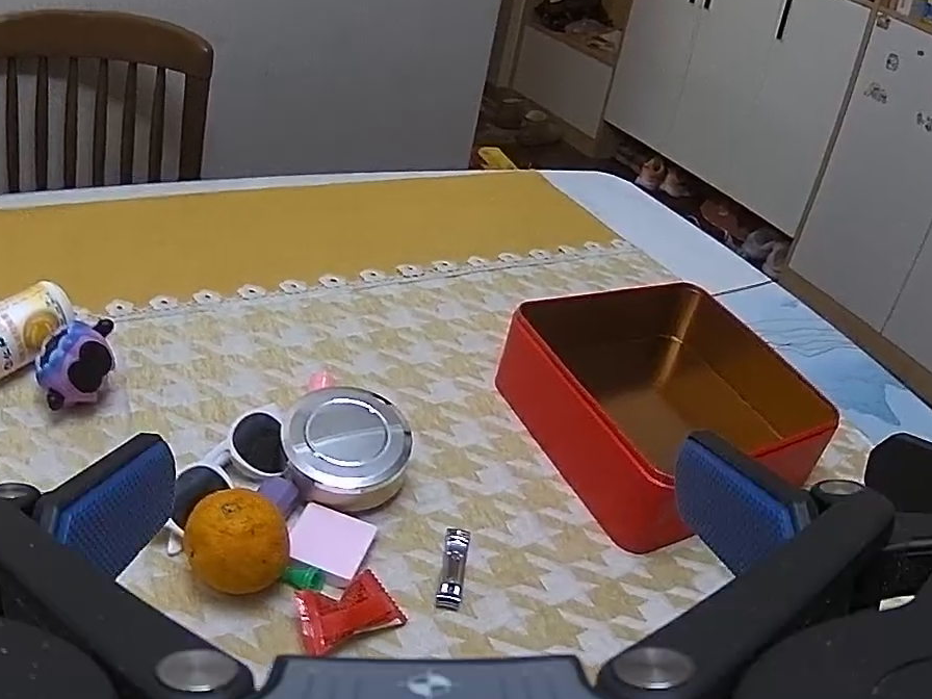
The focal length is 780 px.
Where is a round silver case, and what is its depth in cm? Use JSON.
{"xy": [344, 436], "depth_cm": 43.5}
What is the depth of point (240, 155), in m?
1.495
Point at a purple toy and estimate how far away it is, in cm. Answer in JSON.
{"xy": [73, 366], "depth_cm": 43.2}
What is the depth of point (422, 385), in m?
0.544
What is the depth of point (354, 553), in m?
0.391
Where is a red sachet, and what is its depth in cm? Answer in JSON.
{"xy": [362, 610], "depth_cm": 35.6}
